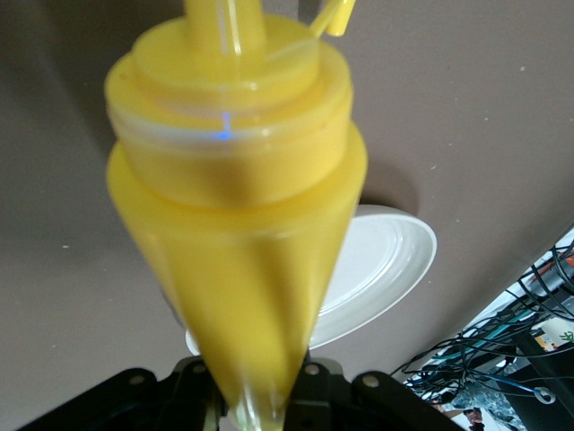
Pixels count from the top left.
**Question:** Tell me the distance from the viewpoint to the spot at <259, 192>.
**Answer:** 99 mm

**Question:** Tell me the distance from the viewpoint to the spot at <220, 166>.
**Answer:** 91 mm

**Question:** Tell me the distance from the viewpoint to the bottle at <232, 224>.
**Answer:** 92 mm

